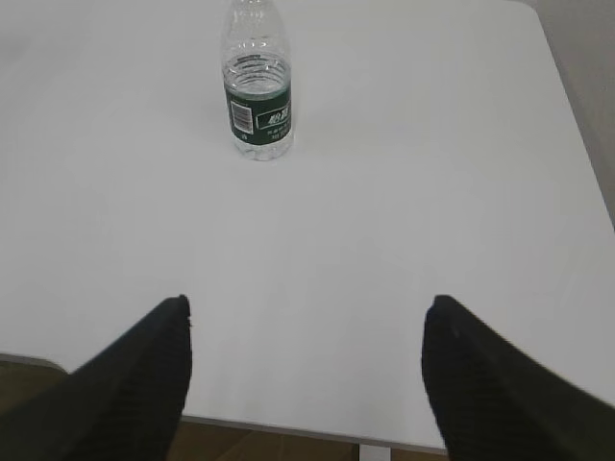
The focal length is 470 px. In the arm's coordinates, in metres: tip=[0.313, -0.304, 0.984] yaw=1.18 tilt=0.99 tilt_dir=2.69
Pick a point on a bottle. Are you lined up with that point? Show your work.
Bottle: at (255, 43)
Spot straight below the gripper: (270, 434)
Error right in the picture ≈ -0.022 m
Error up in the picture ≈ 0.267 m
Picture right, in the arm's axes = (cos(yaw), sin(yaw)) = (cos(1.18), sin(1.18)) = (0.381, 0.925)
Picture up, in the arm's axes = (-sin(yaw), cos(yaw)) = (-0.925, 0.381)
Move = error right * picture right + error up * picture up = -0.022 * (0.381, 0.925) + 0.267 * (-0.925, 0.381) = (-0.255, 0.081) m
New position = tip + move = (0.313, -0.304) + (-0.255, 0.081) = (0.058, -0.223) m
Distance to move = sqrt((-0.255)^2 + 0.081^2) = 0.268 m
Lined up (within 0.02 m)? 0.268 >= 0.02, so no
